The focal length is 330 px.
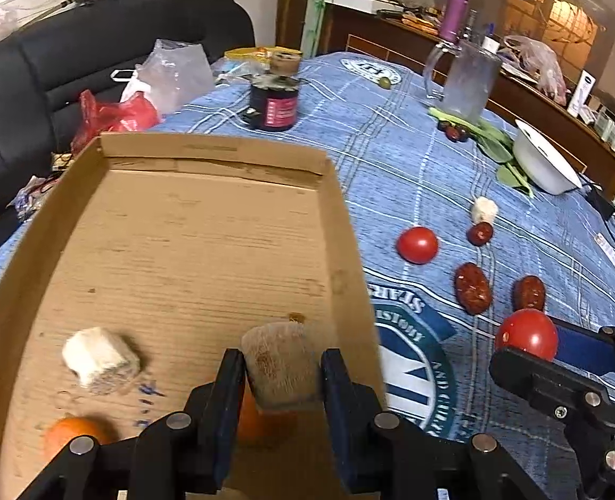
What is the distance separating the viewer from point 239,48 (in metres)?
1.06

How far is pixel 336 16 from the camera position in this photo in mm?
1072

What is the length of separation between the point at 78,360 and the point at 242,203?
6.78 inches

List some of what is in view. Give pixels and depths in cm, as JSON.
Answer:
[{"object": "pale chunk", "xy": [279, 364], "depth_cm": 10.2}]

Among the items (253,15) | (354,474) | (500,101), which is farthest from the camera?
(253,15)

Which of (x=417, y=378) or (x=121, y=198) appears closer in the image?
(x=417, y=378)

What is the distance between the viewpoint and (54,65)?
0.62m

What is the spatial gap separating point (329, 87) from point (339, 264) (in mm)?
347

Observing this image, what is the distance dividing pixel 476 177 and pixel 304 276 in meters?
0.27

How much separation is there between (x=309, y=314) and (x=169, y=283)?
0.09 metres

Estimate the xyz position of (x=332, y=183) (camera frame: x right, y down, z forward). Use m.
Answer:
(0.020, -0.053, 0.257)

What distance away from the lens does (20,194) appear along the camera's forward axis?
61.6 centimetres

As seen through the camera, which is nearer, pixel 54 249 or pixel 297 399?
pixel 297 399

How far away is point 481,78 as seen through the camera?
1.390 ft

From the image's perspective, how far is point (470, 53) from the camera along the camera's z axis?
0.40m

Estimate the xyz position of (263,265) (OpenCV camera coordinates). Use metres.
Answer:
(-0.029, 0.010, 0.219)

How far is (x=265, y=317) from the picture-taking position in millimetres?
191

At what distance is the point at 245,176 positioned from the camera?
27.8 cm
